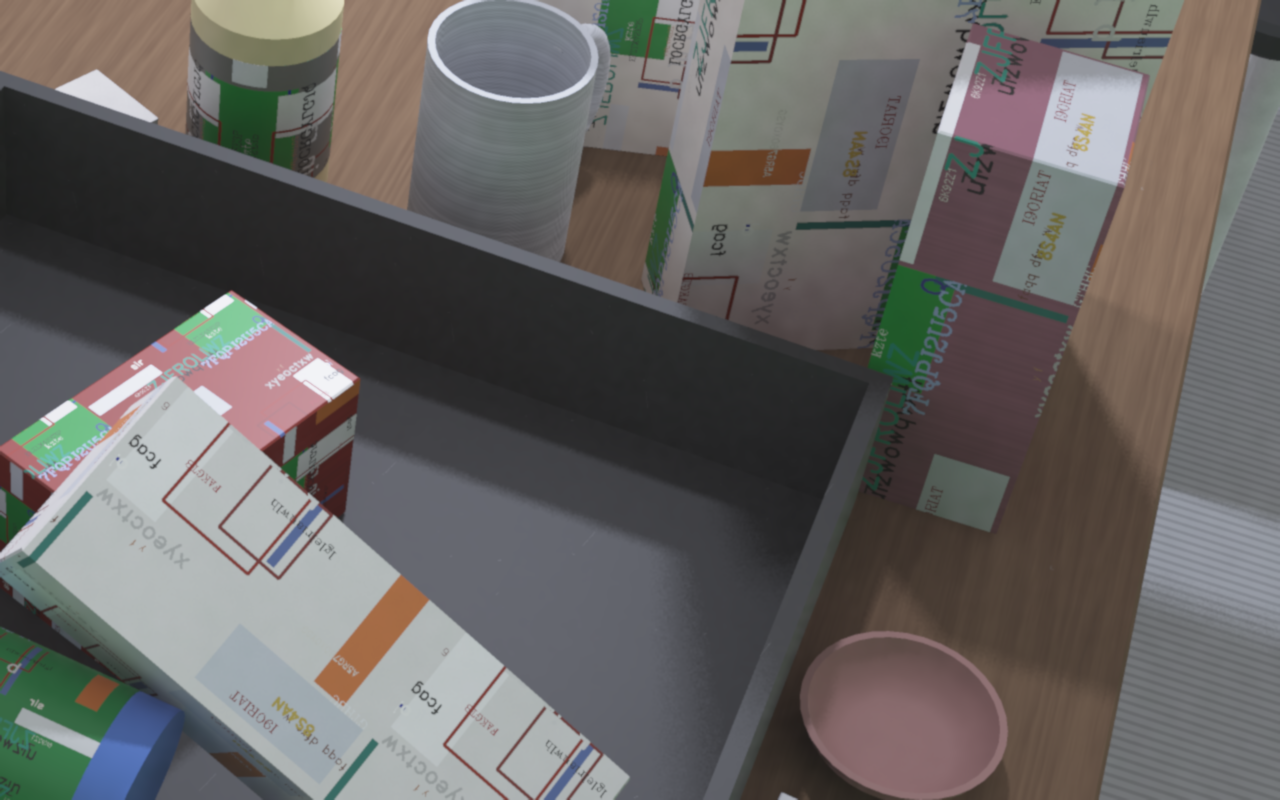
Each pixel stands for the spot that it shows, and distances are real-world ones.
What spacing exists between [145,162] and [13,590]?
205 millimetres

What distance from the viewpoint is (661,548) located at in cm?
109.3

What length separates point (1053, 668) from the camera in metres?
1.084

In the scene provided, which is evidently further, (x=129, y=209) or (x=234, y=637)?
(x=129, y=209)

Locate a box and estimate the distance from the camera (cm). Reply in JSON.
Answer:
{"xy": [996, 269], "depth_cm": 103.7}

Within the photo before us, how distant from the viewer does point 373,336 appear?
45.25 inches

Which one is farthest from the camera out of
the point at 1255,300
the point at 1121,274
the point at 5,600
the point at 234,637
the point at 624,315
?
the point at 1255,300

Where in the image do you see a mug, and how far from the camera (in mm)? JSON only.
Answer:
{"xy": [502, 140], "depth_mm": 1129}

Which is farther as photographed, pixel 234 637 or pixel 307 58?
pixel 307 58

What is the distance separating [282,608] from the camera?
2.815ft

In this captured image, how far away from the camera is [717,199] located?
1115 mm

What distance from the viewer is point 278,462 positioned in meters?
1.008

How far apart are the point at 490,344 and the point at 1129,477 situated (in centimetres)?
28.6

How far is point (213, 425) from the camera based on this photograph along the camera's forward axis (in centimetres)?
85.8

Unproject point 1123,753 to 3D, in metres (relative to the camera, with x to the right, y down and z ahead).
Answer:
(0.362, 0.265, 2.001)

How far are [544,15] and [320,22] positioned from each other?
9.9cm

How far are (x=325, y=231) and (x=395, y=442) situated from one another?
0.093m

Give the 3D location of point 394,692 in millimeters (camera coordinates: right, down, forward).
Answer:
(-80, 95, 868)

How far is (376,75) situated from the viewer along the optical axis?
128.5cm
